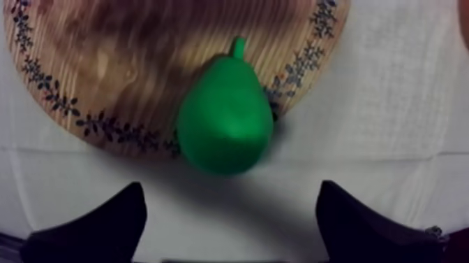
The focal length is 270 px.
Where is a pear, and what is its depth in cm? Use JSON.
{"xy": [224, 120], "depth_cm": 14.7}
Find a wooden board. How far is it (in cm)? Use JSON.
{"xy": [105, 62], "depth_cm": 19.1}
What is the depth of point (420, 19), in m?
0.206
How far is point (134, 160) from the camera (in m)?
0.222
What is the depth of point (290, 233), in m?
0.264
